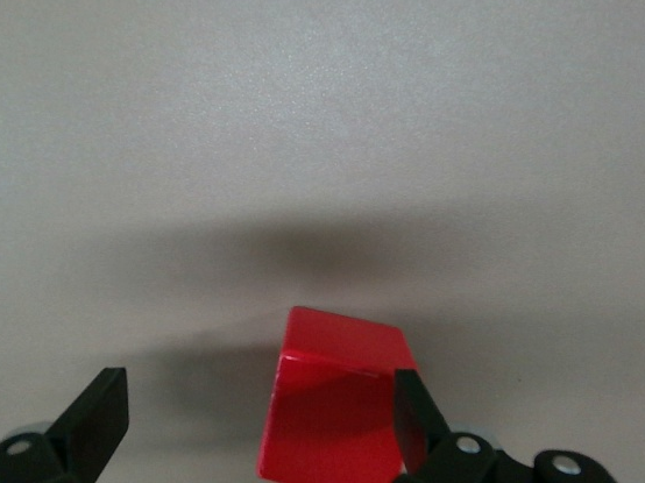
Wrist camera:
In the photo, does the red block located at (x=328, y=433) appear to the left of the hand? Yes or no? no
